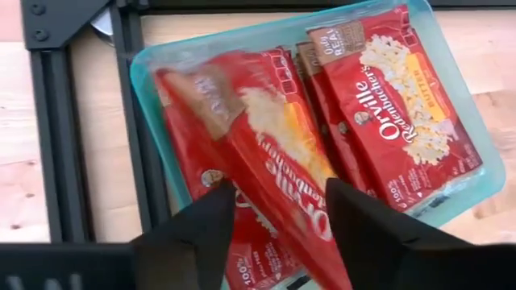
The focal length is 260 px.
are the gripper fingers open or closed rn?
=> Partly open, around a packet
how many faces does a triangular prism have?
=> Five
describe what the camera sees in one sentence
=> A dark gripper is over a light teal bin of red Orville Redenbacher's popcorn packets, with one blurry packet between its fingers, on a light wooden surface.
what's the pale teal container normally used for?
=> Holding or storing items
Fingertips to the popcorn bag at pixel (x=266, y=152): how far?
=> Roughly 5.4 cm.
